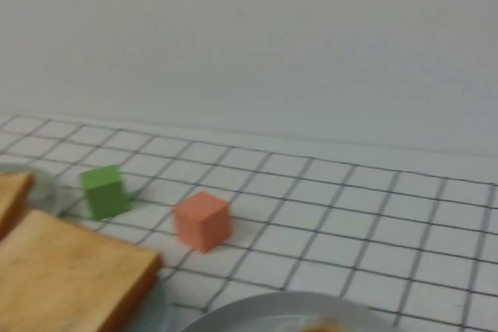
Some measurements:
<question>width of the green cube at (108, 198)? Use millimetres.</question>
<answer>about 34 millimetres</answer>
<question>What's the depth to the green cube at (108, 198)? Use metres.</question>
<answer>about 0.553 metres</answer>
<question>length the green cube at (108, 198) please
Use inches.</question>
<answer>about 1.9 inches</answer>
